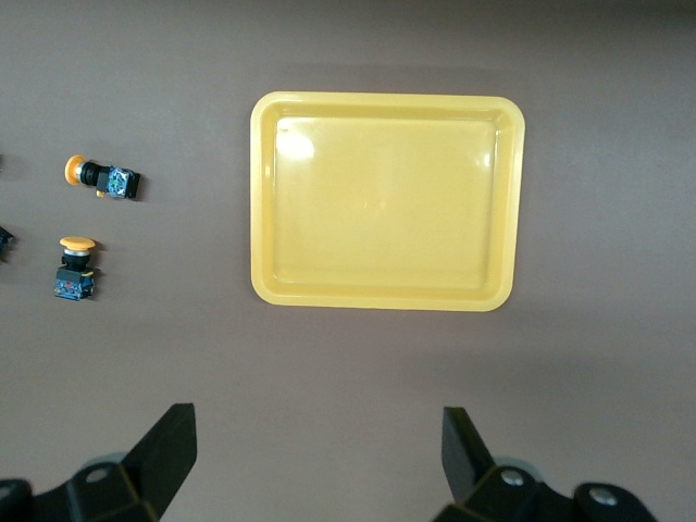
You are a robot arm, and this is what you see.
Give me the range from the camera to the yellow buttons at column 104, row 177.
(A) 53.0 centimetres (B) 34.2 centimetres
(A)
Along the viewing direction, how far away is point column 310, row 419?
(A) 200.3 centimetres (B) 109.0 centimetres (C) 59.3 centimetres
(C)
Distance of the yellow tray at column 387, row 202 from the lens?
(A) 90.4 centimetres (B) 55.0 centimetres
(B)
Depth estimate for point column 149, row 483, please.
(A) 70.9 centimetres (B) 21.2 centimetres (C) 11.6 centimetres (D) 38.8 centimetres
(C)
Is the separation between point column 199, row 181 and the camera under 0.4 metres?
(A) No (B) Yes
(A)
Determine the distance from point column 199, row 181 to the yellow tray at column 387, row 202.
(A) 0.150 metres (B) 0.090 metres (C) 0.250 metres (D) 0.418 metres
(C)
